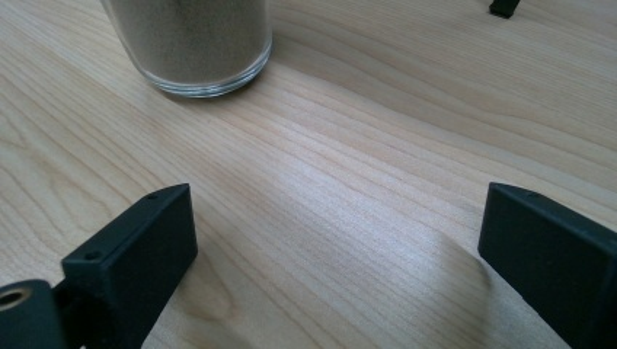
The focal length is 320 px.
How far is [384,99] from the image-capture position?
0.575ft

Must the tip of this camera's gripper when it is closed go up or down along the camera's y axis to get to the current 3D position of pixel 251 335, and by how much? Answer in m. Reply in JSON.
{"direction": "down", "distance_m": 0.049}

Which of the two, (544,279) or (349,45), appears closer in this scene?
(544,279)

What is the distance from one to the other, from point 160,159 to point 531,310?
0.165 meters

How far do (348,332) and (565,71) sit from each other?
0.207 metres

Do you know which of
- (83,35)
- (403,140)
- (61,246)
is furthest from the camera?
(83,35)

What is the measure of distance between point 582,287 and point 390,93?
13.3 cm

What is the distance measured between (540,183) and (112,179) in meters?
0.196

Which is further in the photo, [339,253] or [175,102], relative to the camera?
[175,102]

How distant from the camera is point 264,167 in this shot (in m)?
0.147

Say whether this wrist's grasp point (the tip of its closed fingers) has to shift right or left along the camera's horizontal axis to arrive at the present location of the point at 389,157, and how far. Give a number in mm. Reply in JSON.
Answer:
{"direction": "right", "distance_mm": 30}

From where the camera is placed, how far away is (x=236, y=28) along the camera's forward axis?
5.79 inches

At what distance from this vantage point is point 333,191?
0.141m

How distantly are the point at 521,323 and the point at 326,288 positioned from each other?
0.231ft

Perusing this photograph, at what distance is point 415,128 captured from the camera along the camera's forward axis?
164mm

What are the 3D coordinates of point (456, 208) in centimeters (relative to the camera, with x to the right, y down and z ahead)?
(6.5, 1.5, 13.8)

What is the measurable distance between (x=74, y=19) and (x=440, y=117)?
0.242 m

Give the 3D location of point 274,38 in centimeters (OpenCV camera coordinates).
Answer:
(-2.2, -8.8, 20.5)

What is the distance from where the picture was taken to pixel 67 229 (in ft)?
0.420

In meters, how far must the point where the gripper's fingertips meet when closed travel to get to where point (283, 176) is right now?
0.039

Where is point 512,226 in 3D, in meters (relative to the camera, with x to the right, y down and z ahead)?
(0.054, 0.014, 0.083)

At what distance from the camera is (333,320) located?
111 millimetres

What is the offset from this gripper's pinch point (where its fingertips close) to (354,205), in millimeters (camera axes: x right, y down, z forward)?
(11, 7, 25)

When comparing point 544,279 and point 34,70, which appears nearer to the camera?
point 544,279

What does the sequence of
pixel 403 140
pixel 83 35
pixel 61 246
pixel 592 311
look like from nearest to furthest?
pixel 592 311, pixel 61 246, pixel 403 140, pixel 83 35

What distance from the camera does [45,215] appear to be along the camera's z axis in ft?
0.430

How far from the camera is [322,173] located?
0.146m
